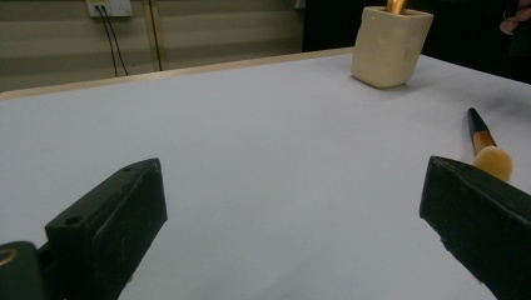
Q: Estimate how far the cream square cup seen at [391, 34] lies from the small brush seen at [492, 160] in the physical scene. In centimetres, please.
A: About 22.2 centimetres.
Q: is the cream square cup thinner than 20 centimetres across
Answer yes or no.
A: Yes.
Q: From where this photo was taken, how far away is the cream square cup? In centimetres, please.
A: About 38.4 centimetres.
